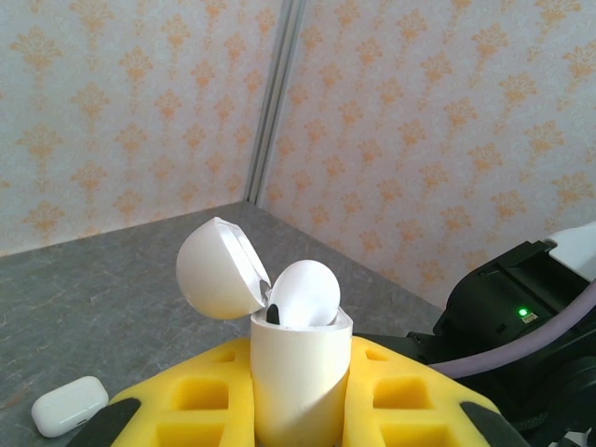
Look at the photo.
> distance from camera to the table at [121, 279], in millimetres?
In this image, the depth of the table at [121, 279] is roughly 546 millimetres.
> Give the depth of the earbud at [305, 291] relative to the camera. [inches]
The earbud at [305, 291] lies at roughly 3.0 inches from the camera.
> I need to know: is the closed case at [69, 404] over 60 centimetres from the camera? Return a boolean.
false
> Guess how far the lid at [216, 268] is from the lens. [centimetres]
Along the camera's viewing axis, the lid at [216, 268] is 6.7 centimetres out.
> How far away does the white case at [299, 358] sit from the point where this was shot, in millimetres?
The white case at [299, 358] is at a depth of 66 millimetres.
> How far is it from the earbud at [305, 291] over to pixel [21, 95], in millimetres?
Straight-line distance, the earbud at [305, 291] to pixel [21, 95]: 586 millimetres.
